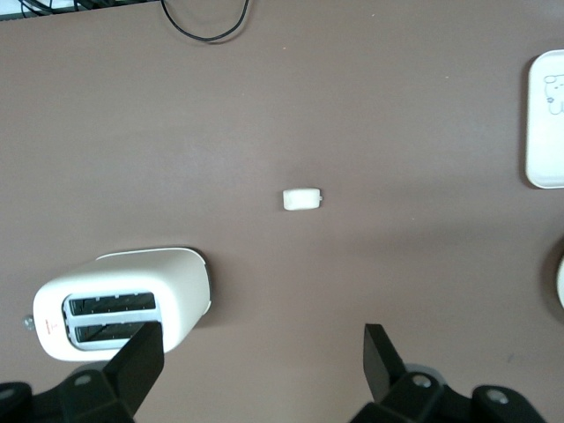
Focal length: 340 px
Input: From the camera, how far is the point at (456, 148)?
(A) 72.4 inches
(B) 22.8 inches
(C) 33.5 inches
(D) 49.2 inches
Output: B
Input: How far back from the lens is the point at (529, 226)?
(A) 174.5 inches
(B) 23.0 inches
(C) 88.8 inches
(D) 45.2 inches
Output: B
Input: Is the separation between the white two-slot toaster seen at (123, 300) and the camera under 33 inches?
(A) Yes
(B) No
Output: A
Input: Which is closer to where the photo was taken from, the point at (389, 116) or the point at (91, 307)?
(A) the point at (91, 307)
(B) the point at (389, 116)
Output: A
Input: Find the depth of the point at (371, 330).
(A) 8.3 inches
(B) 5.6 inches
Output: B
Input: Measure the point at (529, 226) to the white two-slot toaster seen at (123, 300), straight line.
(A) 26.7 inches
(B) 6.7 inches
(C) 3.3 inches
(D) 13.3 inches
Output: A
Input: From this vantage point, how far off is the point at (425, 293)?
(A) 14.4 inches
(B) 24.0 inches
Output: B
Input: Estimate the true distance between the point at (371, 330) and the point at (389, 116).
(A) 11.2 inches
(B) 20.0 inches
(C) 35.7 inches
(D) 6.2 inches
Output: B
